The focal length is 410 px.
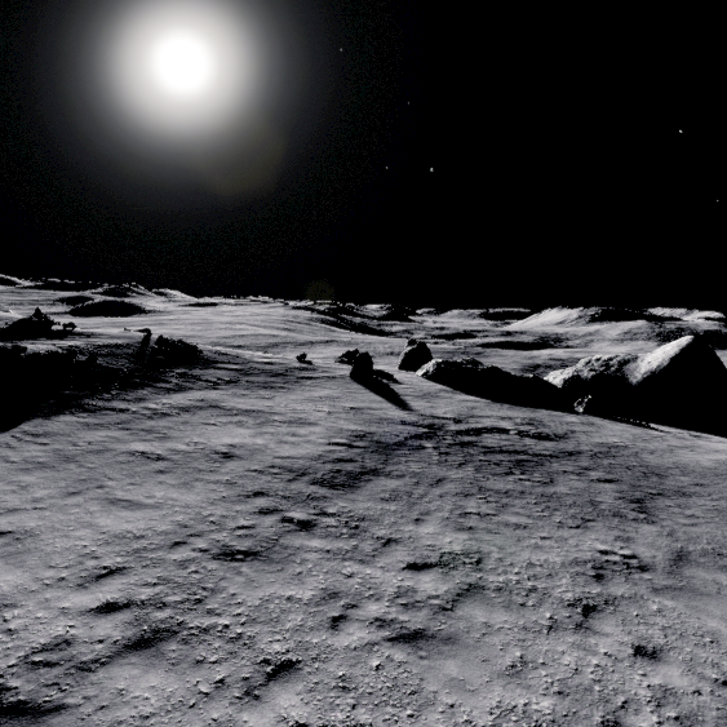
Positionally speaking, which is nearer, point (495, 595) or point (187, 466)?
point (495, 595)

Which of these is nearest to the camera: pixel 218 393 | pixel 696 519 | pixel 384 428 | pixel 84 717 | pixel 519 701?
pixel 84 717

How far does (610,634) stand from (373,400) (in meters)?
15.7

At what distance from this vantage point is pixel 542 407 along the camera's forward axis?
27.3 metres

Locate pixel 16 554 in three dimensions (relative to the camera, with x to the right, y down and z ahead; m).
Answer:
(-7.10, 3.92, 8.35)

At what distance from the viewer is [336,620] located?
24.0 feet

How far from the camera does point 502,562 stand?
371 inches

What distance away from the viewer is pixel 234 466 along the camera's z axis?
1341cm

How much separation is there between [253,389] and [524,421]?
14.5 metres

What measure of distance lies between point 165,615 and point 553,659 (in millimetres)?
6504

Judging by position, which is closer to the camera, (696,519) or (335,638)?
(335,638)

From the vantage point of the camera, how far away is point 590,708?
6067 mm

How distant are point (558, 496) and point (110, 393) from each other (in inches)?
779

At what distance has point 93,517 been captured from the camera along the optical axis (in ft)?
32.6

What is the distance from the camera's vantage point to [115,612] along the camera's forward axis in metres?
7.07

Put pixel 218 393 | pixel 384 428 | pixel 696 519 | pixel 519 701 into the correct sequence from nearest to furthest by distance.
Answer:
pixel 519 701 → pixel 696 519 → pixel 384 428 → pixel 218 393

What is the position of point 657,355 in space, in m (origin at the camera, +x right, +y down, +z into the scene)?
(21.59, -0.49, 30.85)

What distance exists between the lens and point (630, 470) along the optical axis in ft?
51.0

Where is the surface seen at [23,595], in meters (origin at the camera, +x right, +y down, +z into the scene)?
(-6.03, 4.14, 7.26)

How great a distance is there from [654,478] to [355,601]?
12682 mm

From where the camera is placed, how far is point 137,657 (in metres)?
6.24

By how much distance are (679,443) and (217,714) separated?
867 inches

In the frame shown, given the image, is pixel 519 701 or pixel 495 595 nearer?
pixel 519 701
